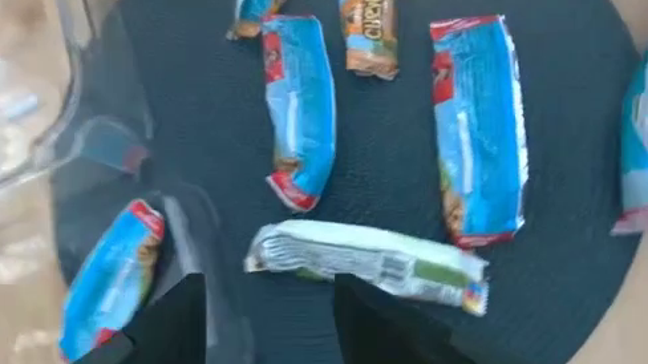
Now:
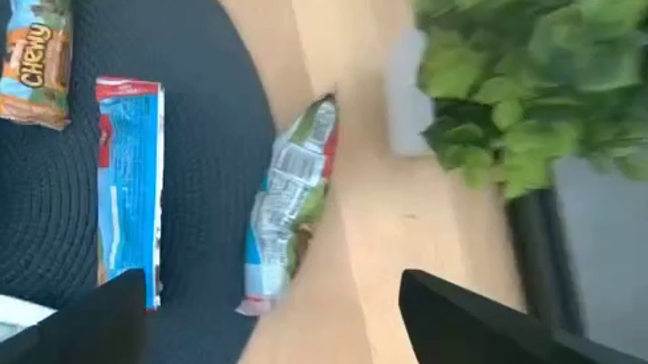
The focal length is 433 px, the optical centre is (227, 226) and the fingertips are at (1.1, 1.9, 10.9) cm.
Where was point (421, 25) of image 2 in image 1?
out of view
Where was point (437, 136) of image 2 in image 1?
out of view
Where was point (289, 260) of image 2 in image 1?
out of view
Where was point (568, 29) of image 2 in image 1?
out of view
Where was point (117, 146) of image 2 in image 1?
[462, 76]
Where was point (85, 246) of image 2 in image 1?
[422, 179]
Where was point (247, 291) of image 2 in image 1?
[629, 205]
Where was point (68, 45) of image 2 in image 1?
[396, 5]
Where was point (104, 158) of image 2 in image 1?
[445, 92]
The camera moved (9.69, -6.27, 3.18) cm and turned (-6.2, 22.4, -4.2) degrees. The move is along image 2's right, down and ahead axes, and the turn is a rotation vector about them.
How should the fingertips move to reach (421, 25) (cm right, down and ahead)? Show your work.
In image 1: out of view, so can't triangulate
Estimated depth: about 19.2 cm
Right of the camera = (x - centre x) * depth / focal length = (421 - 227) * 19.2 / 433 = 8.6 cm
Down from the camera = (y - centre y) * depth / focal length = (25 - 226) * 19.2 / 433 = -8.9 cm
From the fingertips = (right, down, depth) - fingertips = (8.6, -8.9, 19.2) - (1.1, 1.9, 10.9) = (7.5, -10.8, 8.3) cm
Between the fingers? no
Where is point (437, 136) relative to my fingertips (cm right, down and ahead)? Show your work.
In image 1: out of view, so can't triangulate
Estimated depth: about 18.2 cm
Right of the camera = (x - centre x) * depth / focal length = (437 - 227) * 18.2 / 433 = 8.8 cm
Down from the camera = (y - centre y) * depth / focal length = (136 - 226) * 18.2 / 433 = -3.8 cm
From the fingertips = (right, down, depth) - fingertips = (8.8, -3.8, 18.2) - (1.1, 1.9, 10.9) = (7.7, -5.7, 7.3) cm
Between the fingers? no
